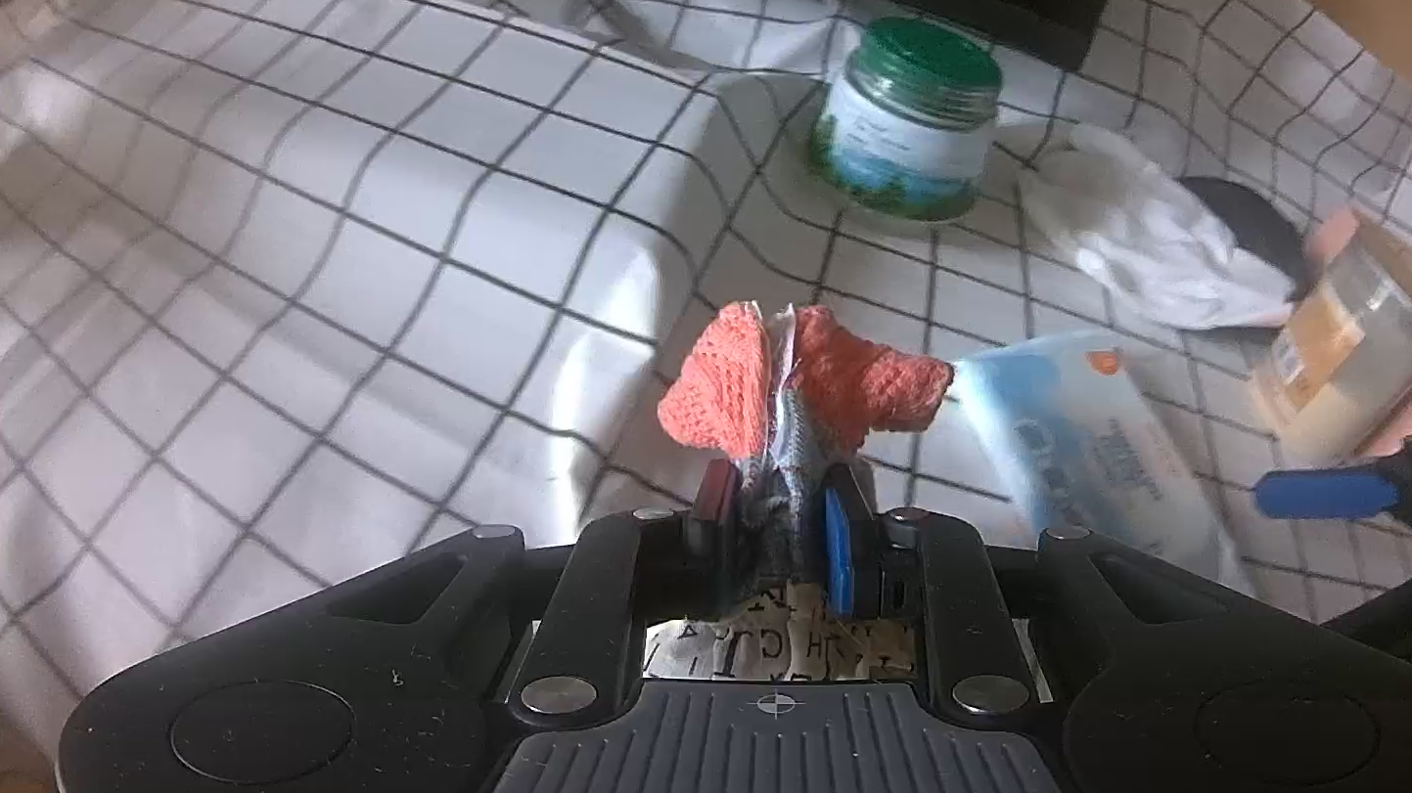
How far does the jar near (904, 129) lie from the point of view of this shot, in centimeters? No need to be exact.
29 centimeters.

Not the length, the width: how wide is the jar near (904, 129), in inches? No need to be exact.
3 inches.

